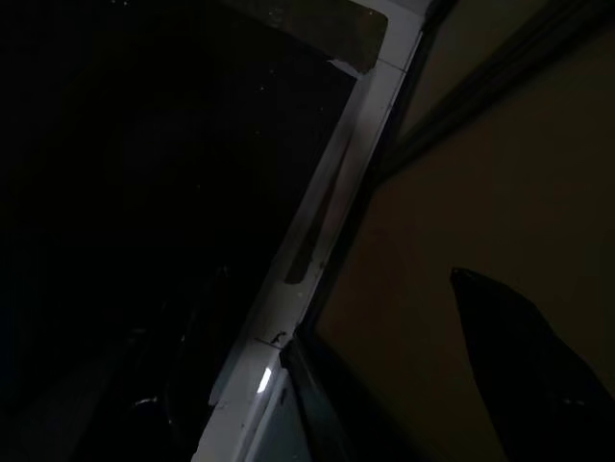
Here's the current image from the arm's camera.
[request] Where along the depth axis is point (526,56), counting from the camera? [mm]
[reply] Around 344 millimeters.
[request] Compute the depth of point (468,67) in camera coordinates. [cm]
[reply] Around 48.7 centimeters.
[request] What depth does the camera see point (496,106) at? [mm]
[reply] Around 365 millimeters.
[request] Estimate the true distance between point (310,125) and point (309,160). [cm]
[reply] Around 6.9 centimeters.
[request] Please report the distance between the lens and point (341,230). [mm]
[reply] Around 739 millimeters.
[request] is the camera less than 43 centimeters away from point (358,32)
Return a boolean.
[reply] False
